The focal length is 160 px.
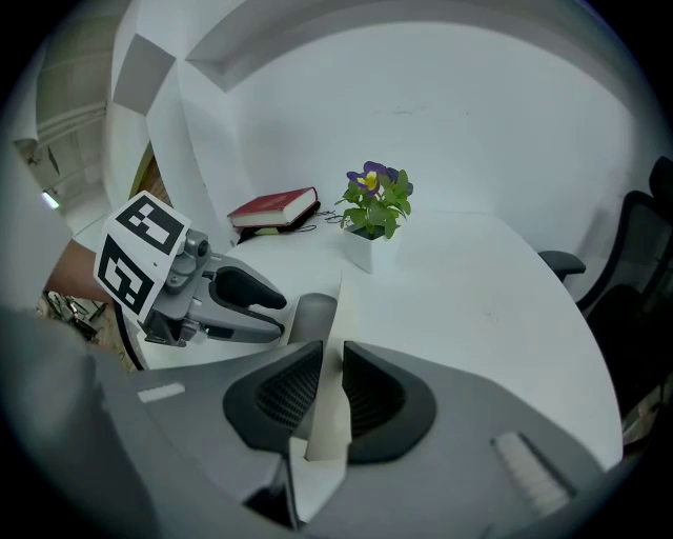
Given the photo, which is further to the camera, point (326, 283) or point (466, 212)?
point (466, 212)

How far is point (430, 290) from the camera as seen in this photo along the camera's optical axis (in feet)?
0.658

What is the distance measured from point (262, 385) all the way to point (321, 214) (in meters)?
0.526

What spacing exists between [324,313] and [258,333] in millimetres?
74

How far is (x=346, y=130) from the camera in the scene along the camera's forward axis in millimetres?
353

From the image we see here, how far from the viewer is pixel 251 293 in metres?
0.189

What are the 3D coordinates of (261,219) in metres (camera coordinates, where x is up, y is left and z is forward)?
(0.132, 0.211, 0.417)

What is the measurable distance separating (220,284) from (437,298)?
0.273 metres

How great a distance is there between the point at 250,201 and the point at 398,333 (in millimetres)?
624

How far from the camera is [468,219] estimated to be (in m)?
0.340

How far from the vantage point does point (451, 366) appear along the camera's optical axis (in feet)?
0.392

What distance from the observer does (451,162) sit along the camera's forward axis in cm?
31.9

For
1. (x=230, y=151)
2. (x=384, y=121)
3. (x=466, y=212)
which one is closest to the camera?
(x=384, y=121)

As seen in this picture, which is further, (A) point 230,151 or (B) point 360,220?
(A) point 230,151

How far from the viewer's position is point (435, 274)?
22.1cm

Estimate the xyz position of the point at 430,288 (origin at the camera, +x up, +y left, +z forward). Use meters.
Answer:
(-0.032, -0.132, 0.201)

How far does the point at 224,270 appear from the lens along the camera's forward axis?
0.162 m

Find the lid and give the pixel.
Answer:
(333,348)
